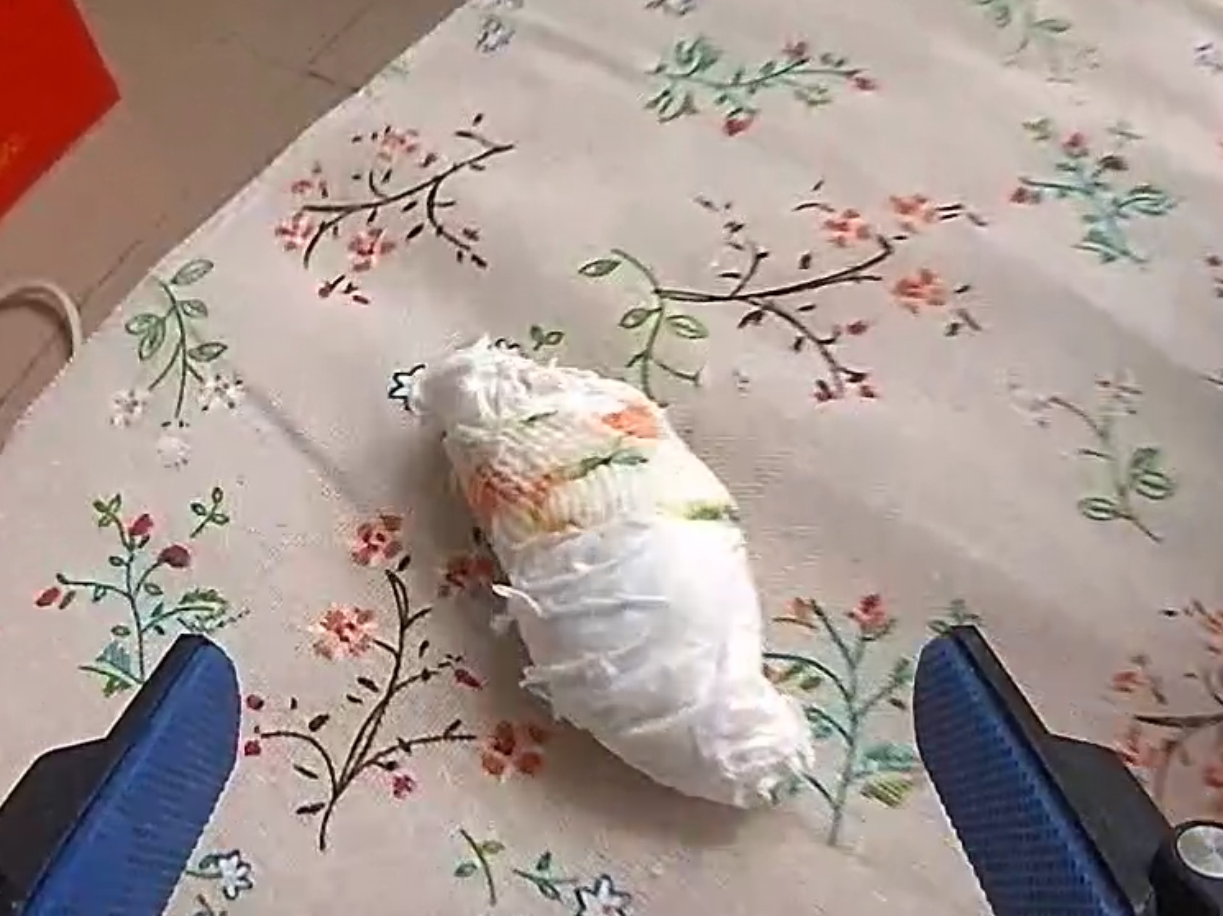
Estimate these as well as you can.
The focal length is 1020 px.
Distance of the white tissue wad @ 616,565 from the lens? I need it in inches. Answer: About 5.6 inches from the camera.
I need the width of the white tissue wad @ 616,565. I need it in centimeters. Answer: Something like 3.7 centimeters.
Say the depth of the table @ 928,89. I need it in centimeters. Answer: It's about 21.9 centimeters away.
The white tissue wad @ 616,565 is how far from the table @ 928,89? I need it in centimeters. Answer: Approximately 14.3 centimeters.
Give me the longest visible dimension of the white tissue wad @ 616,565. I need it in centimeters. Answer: Around 7.4 centimeters long.
